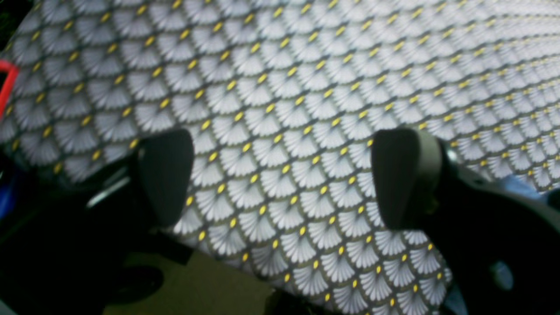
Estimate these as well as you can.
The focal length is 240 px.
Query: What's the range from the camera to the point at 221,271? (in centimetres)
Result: Estimated at 94.4 cm.
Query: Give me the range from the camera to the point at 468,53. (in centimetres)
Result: Around 24.8 cm.
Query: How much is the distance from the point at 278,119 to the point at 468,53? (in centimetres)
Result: About 21.7 cm apart.
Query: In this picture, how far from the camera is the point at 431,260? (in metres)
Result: Roughly 0.220 m from the viewpoint.
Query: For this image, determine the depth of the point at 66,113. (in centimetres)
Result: Its depth is about 18.9 cm.
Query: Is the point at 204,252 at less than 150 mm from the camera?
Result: no
